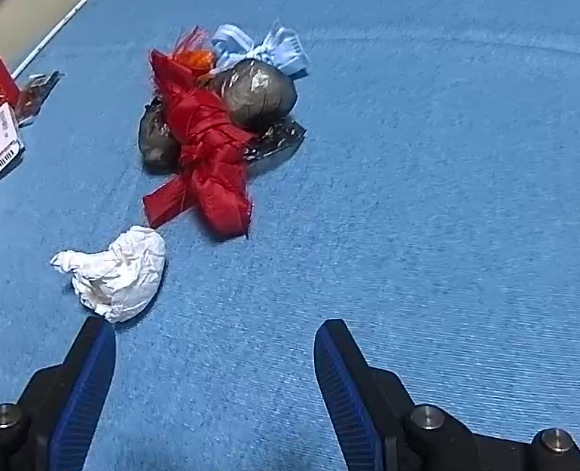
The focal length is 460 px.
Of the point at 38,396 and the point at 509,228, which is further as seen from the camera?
the point at 509,228

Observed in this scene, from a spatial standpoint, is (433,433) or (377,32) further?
(377,32)

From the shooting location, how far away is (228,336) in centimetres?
25.0

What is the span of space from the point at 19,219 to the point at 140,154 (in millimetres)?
126

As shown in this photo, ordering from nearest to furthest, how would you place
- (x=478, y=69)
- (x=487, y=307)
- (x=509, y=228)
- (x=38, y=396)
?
(x=38, y=396) → (x=487, y=307) → (x=509, y=228) → (x=478, y=69)

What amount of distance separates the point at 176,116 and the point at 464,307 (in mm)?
206

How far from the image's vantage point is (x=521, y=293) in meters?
0.221

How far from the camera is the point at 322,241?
271 mm

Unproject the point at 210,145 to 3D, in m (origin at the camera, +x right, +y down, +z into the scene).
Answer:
(-0.048, -0.055, 0.276)

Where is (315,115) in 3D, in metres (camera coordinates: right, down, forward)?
(0.021, -0.089, 0.338)

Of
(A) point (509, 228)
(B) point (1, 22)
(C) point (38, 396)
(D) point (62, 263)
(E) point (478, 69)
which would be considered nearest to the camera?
(C) point (38, 396)

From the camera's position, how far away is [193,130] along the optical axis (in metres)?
0.275

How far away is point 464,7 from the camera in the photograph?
0.380 metres

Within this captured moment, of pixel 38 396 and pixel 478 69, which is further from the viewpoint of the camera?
pixel 478 69

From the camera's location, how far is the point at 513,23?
0.349 m

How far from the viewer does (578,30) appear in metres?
0.325

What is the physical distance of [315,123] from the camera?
332 millimetres

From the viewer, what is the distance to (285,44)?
0.352m

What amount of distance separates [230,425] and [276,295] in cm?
7.7

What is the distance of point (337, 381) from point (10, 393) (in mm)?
254

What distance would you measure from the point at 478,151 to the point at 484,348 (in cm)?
13.1

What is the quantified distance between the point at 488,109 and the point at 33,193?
38.6 centimetres

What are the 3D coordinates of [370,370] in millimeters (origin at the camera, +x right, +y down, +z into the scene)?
(20, 32, 105)
